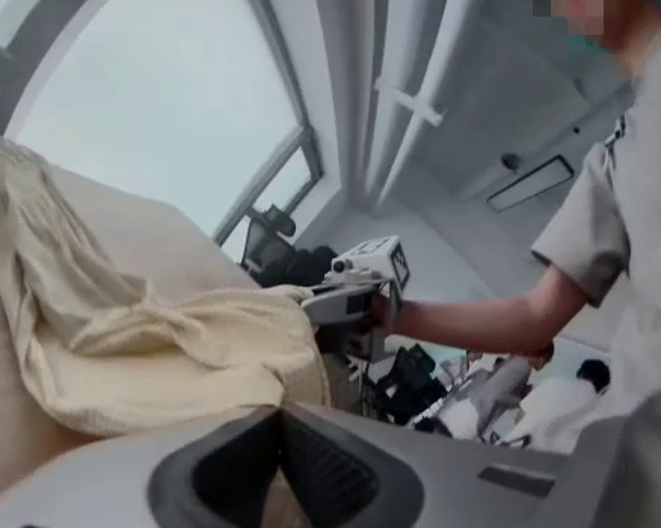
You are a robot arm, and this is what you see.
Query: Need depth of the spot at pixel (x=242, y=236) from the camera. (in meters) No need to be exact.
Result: I'd estimate 2.12 meters.
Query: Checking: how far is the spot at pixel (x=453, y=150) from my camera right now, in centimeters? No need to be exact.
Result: 262 centimeters or so.
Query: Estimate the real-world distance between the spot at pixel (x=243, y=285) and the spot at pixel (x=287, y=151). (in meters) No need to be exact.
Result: It comes to 1.48 meters.
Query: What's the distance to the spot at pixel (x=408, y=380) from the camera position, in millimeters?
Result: 2273 millimeters.
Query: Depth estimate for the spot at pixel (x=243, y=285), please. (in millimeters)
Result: That's 698 millimeters.
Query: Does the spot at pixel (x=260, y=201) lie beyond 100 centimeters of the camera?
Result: Yes.
